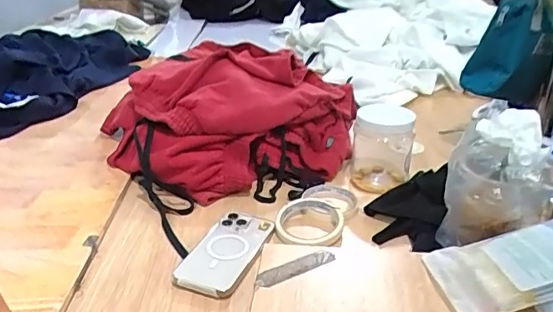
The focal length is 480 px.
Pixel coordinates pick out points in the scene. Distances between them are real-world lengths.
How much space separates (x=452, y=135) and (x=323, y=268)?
592 millimetres

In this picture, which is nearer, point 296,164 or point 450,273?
point 450,273

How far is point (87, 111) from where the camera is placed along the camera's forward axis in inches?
43.57

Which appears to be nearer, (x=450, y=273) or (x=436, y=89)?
(x=450, y=273)

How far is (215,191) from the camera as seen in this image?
2.445 feet

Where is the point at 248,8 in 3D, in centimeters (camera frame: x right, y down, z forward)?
(-10.2, -53.3, 175.1)

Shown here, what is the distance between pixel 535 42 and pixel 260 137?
1.592ft

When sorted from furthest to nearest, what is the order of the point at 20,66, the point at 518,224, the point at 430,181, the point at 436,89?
1. the point at 436,89
2. the point at 20,66
3. the point at 430,181
4. the point at 518,224

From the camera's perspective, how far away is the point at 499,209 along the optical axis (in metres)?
0.54

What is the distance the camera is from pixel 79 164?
821 millimetres

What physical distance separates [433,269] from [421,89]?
0.78 metres

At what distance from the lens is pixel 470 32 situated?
137.7 centimetres

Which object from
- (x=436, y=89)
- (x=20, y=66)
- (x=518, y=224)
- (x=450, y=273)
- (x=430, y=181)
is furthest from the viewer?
(x=436, y=89)

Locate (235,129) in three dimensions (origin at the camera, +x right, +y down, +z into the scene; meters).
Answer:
(-0.066, -0.042, 0.769)

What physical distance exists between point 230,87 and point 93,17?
3.272 feet

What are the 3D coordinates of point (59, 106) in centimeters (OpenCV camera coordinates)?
(-45.5, -10.4, 101.1)

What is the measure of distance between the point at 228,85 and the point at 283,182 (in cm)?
18.3

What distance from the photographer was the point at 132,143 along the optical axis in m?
0.80

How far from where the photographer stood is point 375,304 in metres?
0.50

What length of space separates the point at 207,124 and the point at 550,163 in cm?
47.4

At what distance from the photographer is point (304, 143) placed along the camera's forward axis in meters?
0.82

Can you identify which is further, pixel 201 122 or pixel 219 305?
pixel 201 122

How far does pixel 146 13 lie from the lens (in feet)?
5.97
